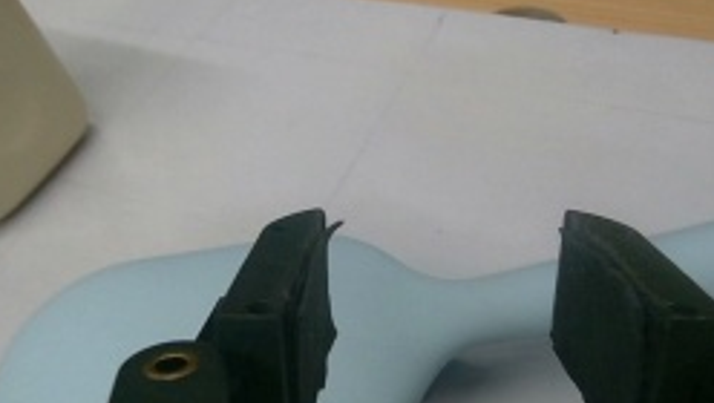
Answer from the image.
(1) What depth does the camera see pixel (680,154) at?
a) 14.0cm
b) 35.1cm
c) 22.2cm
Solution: c) 22.2cm
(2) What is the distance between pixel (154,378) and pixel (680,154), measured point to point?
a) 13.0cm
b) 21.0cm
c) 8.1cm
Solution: b) 21.0cm
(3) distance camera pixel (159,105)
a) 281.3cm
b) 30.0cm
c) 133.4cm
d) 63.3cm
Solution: b) 30.0cm
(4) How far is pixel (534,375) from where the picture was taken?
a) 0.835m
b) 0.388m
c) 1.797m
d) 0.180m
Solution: d) 0.180m
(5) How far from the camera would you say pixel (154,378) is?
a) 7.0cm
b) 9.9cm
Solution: a) 7.0cm
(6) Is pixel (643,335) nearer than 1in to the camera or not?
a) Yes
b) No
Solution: b) No
